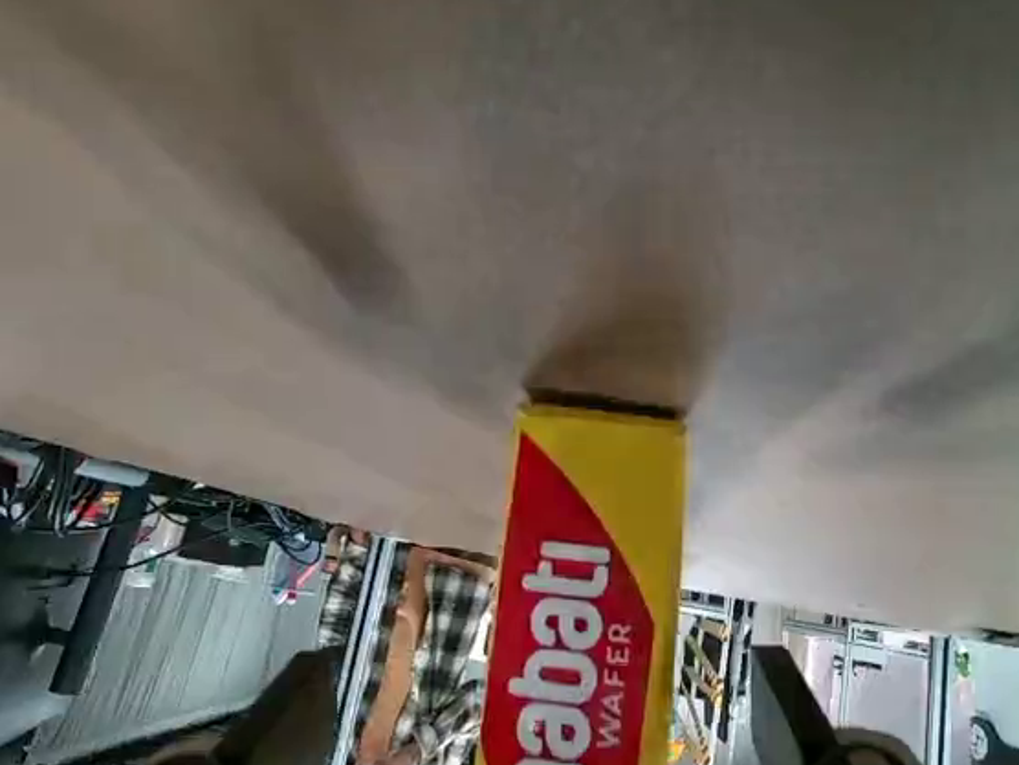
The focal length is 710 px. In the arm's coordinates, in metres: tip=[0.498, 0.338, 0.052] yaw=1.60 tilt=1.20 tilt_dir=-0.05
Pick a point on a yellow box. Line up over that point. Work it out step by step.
Yellow box: pixel (572, 756)
Where the gripper would land: (595, 419)
Offset right in the picture ≈ 0.009 m (measured parallel to the ground, though from here the point appears left of the landing spot)
Offset up in the picture ≈ 0.027 m (measured parallel to the ground, though from here the point appears below the landing spot)
Picture right, in the arm's axes = (cos(yaw), sin(yaw)) = (cos(1.60), sin(1.60)) = (-0.029, 1.000)
Picture up, in the arm's axes = (-sin(yaw), cos(yaw)) = (-1.000, -0.029)
Move = offset right · picture right + offset up · picture up = 0.009 · (-0.029, 1.000) + 0.027 · (-1.000, -0.029) = (-0.027, 0.008) m
Target = tip + move = (0.498, 0.338) + (-0.027, 0.008) = (0.471, 0.346) m
Length of the move = √((-0.027)² + 0.008²) = 0.028 m
Lined up before the move (within 0.02 m)? 0.028 ≥ 0.02, so no
